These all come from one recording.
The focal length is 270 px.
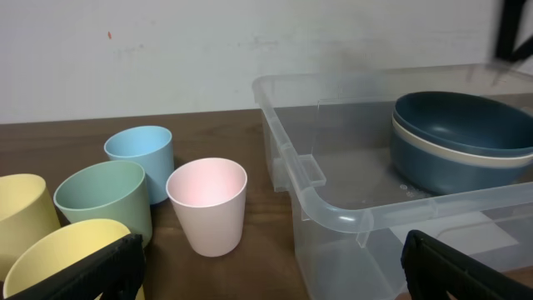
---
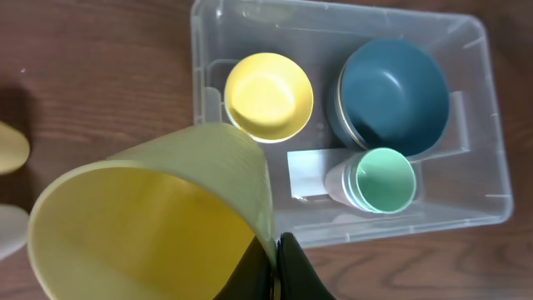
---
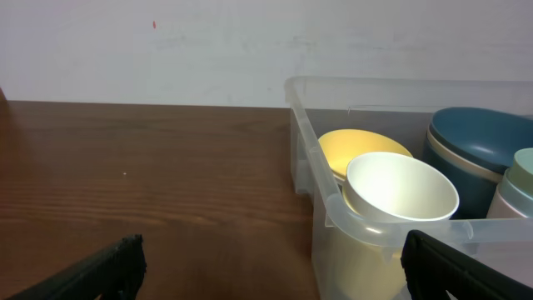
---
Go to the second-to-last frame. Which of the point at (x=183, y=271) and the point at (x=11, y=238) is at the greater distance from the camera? The point at (x=11, y=238)
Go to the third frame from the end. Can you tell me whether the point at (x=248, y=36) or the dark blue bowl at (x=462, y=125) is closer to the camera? The dark blue bowl at (x=462, y=125)
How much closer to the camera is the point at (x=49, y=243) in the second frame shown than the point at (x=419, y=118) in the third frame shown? 32 centimetres
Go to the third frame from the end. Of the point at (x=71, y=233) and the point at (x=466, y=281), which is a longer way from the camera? The point at (x=71, y=233)
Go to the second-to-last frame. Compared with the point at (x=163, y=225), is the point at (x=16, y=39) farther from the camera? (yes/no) Yes
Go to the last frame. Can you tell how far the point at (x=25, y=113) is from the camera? About 55 centimetres
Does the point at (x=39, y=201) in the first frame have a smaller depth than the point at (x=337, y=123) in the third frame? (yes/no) Yes
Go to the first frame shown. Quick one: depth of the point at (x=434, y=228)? About 17 centimetres
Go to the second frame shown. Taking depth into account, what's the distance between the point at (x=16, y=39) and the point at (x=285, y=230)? About 46 centimetres
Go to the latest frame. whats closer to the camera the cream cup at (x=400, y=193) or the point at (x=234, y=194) The cream cup at (x=400, y=193)
